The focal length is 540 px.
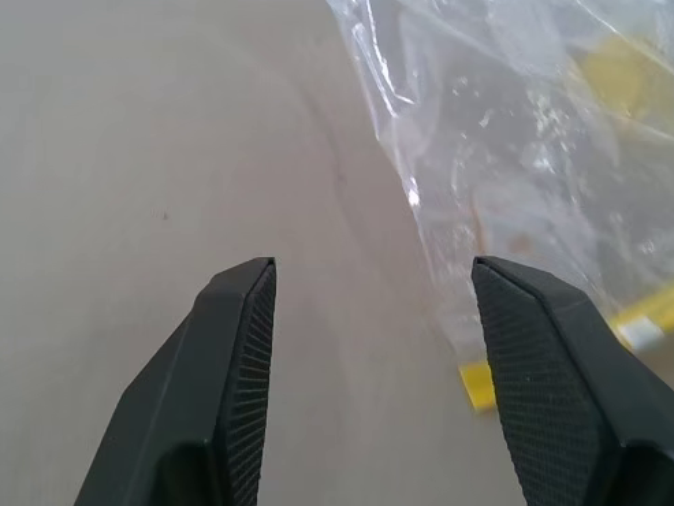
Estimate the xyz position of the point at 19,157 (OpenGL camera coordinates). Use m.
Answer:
(-0.080, 0.024, -0.136)

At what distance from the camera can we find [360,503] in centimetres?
10.1

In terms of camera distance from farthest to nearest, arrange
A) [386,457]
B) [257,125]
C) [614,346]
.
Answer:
[257,125], [386,457], [614,346]

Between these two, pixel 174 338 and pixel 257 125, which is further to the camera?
pixel 257 125

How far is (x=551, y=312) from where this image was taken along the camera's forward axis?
0.242 ft

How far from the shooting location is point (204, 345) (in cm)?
7.0

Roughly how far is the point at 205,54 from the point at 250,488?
13.5 centimetres

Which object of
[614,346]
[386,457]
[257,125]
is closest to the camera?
[614,346]

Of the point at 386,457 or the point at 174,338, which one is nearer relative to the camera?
the point at 174,338

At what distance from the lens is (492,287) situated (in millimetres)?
94

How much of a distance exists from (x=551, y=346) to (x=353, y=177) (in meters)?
0.093

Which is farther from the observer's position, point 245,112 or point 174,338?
point 245,112

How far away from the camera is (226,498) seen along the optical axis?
6.5 cm

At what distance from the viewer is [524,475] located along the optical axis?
81 mm

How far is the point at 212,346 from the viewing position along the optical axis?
0.070m

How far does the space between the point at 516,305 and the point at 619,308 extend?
79 millimetres

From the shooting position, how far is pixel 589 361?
0.220 ft

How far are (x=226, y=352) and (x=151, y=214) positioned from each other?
0.259 feet

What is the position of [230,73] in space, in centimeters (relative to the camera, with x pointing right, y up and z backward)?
(-3.3, 5.5, -16.6)

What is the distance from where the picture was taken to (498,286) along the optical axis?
0.300ft

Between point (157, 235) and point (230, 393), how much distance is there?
79 mm

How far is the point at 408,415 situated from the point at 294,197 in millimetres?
64

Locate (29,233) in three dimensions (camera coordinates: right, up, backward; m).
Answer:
(-0.072, 0.005, -0.127)
